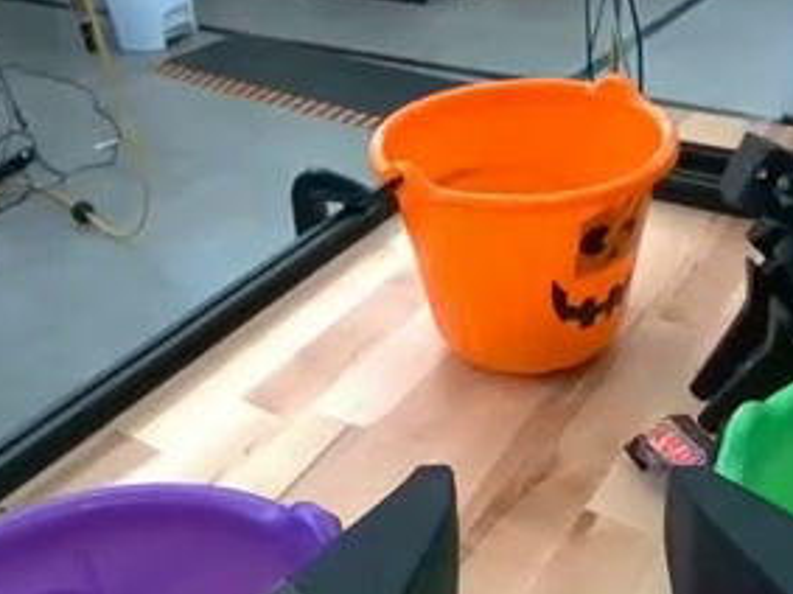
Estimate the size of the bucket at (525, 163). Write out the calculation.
Real size ≈ 17.8 cm
Edges: (497, 82), (602, 348)
Size in the image = √((602 − 497)² + (348 − 82)²) = 286 px
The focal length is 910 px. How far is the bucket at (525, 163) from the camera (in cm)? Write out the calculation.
Depth = focal length × real size ÷ size in the image = 910 × 17.8 ÷ 286 = 56.6 cm
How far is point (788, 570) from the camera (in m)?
0.077
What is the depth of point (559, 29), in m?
3.762
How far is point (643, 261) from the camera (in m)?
0.638
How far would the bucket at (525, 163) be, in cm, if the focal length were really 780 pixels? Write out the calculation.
Depth = focal length × real size ÷ size in the image = 780 × 17.8 ÷ 286 = 48.5 cm
